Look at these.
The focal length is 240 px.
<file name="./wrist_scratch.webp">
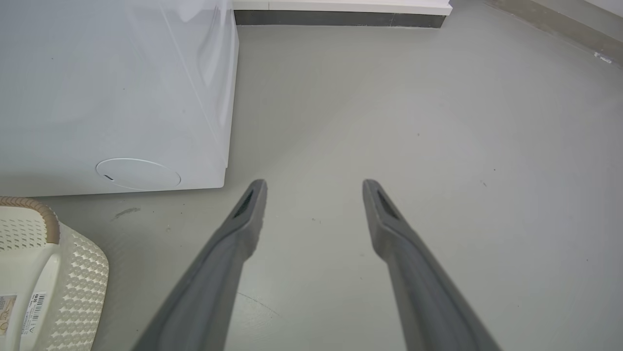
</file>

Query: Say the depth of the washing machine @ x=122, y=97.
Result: Around 9.5 inches
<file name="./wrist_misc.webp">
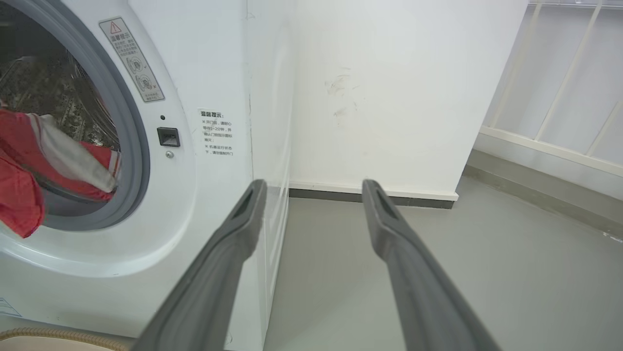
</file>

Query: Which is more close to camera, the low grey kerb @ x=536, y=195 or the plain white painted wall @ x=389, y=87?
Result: The plain white painted wall
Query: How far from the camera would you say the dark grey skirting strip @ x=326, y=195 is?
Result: Around 40.0 inches
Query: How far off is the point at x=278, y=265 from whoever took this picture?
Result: Around 28.1 inches
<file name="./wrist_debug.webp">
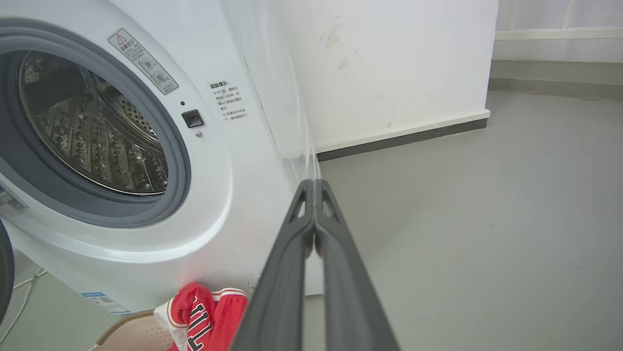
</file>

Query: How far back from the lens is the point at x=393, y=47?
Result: Around 31.8 inches
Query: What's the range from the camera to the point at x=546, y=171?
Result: Around 27.3 inches
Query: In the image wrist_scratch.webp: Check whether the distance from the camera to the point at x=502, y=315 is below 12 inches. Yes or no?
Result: No
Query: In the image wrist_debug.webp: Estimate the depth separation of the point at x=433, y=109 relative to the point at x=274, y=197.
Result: Around 21.3 inches
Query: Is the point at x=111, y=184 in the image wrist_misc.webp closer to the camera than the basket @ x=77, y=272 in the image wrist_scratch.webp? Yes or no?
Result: No
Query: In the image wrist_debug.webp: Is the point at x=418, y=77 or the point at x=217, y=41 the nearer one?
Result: The point at x=217, y=41
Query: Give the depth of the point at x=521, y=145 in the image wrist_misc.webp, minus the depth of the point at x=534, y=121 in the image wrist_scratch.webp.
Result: 25.0 inches
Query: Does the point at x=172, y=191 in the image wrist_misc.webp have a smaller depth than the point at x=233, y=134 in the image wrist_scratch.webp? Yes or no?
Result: Yes
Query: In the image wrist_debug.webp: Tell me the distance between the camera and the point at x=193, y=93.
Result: Around 11.9 inches
